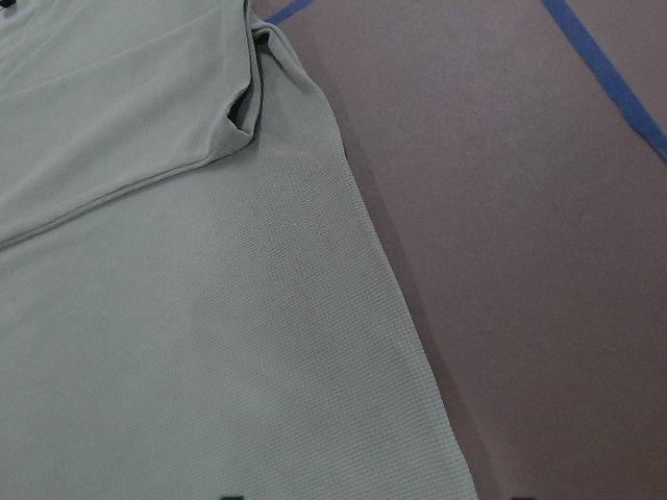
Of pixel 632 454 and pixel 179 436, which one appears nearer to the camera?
pixel 632 454

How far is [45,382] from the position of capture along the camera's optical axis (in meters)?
0.326

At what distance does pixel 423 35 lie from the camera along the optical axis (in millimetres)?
290

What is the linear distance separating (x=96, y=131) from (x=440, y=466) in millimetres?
339

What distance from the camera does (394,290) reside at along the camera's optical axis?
24.9 cm

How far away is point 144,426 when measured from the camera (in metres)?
0.286

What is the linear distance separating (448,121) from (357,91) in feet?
0.207

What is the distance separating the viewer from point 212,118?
334 millimetres

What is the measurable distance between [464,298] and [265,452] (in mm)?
131

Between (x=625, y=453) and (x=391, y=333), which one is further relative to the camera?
(x=391, y=333)

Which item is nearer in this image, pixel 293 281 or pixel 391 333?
pixel 391 333

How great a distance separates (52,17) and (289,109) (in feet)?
1.026

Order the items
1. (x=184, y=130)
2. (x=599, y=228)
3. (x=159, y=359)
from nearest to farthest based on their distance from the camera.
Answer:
(x=599, y=228) → (x=159, y=359) → (x=184, y=130)

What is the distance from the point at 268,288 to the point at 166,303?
0.241 feet

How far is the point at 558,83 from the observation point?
250 mm

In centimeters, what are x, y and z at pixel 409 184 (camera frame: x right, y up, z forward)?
(4.1, 3.5, 26.7)

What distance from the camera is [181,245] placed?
31.4 centimetres

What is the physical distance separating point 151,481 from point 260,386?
8.5 centimetres

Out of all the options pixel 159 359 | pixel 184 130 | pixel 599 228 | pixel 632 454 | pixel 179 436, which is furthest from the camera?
pixel 184 130

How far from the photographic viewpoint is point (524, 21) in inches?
10.52

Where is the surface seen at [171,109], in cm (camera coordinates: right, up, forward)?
(-11.9, 10.1, 35.2)

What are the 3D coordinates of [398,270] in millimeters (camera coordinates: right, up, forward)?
(34, -12, 255)

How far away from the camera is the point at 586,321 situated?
214mm
